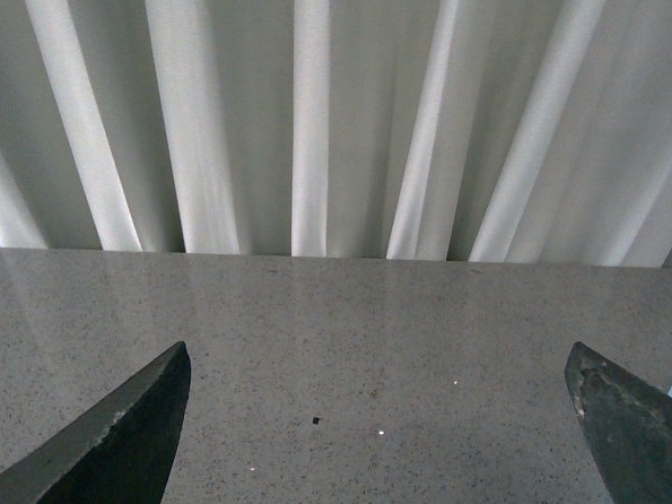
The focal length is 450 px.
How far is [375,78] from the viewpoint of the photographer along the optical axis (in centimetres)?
53.8

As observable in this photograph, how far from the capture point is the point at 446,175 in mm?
575

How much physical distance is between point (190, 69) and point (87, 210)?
287 mm

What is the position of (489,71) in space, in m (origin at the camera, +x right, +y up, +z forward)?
(0.177, 0.208, 0.524)

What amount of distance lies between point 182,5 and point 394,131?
0.28 m

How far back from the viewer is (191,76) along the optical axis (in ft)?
1.65

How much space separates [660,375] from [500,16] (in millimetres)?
417

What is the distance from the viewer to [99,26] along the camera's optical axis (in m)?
0.49

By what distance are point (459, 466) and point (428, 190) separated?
0.34 meters

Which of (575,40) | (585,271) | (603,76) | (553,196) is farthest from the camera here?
(585,271)

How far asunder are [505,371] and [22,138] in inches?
26.04

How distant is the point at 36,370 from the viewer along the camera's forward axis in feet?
1.45

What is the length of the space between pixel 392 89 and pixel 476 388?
358mm

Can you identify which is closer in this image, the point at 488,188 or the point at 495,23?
the point at 495,23

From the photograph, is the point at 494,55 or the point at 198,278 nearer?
the point at 494,55

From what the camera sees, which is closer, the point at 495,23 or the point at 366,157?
the point at 495,23

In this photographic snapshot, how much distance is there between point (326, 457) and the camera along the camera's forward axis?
370 mm

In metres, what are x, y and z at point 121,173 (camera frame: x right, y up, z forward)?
(-0.273, 0.100, 0.570)

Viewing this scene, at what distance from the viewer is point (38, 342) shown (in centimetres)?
47.9

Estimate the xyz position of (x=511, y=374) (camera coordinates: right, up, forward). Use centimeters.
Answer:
(18.0, -12.6, 46.0)

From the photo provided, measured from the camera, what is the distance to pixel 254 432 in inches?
15.32

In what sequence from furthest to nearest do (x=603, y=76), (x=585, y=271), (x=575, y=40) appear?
1. (x=585, y=271)
2. (x=603, y=76)
3. (x=575, y=40)

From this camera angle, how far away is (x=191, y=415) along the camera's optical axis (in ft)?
1.32
